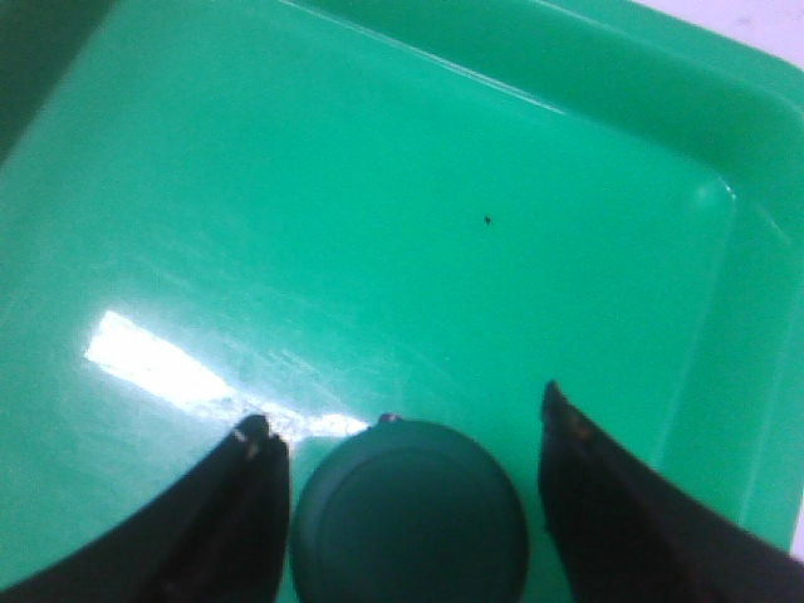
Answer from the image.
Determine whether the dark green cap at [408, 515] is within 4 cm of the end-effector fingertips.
yes

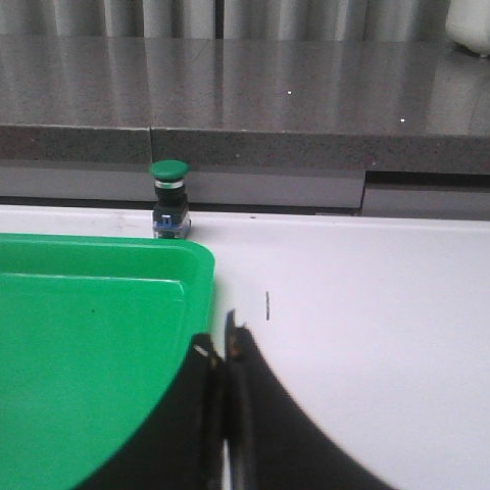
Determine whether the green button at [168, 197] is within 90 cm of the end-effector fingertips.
yes

